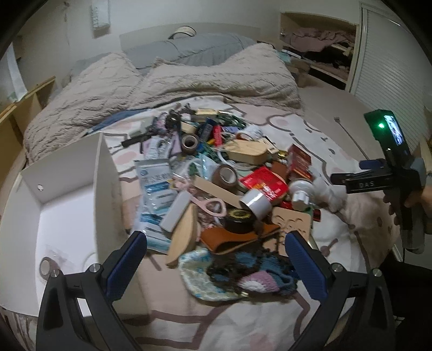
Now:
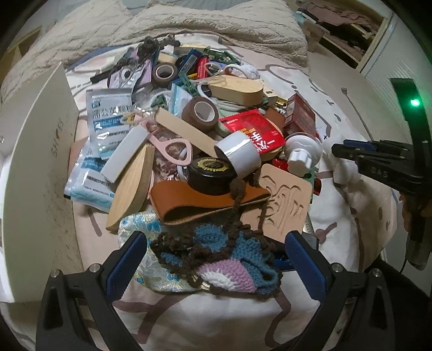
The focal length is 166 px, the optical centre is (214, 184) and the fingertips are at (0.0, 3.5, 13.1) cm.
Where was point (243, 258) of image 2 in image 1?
[268, 269]
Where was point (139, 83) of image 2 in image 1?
[171, 152]
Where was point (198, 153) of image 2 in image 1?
[228, 206]
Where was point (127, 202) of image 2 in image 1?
[183, 244]
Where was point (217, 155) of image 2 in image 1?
[241, 206]
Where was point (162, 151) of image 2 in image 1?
[203, 208]
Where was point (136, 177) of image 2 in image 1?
[188, 227]
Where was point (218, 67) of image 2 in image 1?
[230, 133]
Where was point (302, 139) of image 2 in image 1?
[300, 183]
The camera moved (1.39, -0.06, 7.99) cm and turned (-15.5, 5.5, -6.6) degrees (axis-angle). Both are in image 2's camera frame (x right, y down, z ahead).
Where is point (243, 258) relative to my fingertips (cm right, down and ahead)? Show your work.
Same point in image 1: (268, 269)
Lens distortion: too large to triangulate
Estimated depth ≈ 11.8 cm
Right of the camera ≈ 2.3 cm
Down from the camera ≈ 5.7 cm
From the fingertips = (right, down, depth) - fingertips = (2.3, 5.7, 11.8) - (0.0, 3.5, 13.1) = (2.3, 2.2, -1.3) cm
Between the fingers? maybe
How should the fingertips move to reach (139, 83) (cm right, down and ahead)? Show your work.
Same point in image 1: (171, 152)
Lens distortion: too large to triangulate
Estimated depth ≈ 19.3 cm
Right of the camera ≈ -11.0 cm
Down from the camera ≈ -14.9 cm
From the fingertips = (right, down, depth) - fingertips = (-11.0, -14.9, 19.3) - (0.0, 3.5, 13.1) = (-11.0, -18.4, 6.2) cm
Between the fingers? no
